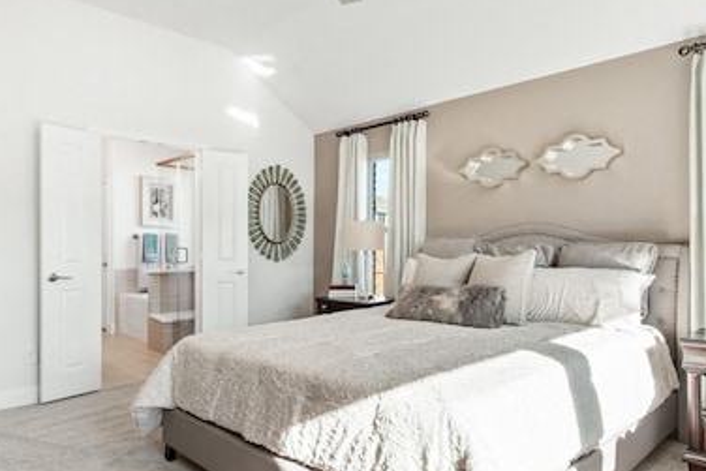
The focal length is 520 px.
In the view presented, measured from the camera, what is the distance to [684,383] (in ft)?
9.51

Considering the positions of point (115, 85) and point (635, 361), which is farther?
point (115, 85)

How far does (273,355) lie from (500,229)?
2.31 metres

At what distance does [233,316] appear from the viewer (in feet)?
17.1

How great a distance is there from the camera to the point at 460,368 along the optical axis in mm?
1941

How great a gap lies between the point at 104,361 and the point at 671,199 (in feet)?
17.2

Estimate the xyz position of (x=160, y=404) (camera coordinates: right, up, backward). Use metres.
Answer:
(-0.98, -0.88, -2.84)

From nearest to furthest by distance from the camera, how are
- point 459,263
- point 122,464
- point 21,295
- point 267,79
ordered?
point 122,464 → point 459,263 → point 21,295 → point 267,79

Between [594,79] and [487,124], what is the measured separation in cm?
95

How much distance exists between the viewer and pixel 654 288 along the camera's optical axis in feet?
9.86

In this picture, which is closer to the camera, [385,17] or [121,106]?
[385,17]

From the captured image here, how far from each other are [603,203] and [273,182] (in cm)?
343

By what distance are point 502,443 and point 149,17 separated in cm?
446

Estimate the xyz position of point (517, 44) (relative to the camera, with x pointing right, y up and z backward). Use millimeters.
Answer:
(1197, 1381, -3586)

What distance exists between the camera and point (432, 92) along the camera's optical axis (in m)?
4.47

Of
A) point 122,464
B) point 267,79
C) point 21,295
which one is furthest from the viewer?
point 267,79

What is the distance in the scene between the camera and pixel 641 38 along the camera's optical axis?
311 cm

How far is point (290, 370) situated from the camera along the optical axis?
2.16 metres

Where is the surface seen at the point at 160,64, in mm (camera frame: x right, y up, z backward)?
(-1674, 1525, -4819)

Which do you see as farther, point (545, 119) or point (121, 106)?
point (121, 106)

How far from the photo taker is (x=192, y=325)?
5539 millimetres

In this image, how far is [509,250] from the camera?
3648 millimetres

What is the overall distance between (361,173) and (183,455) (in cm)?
325
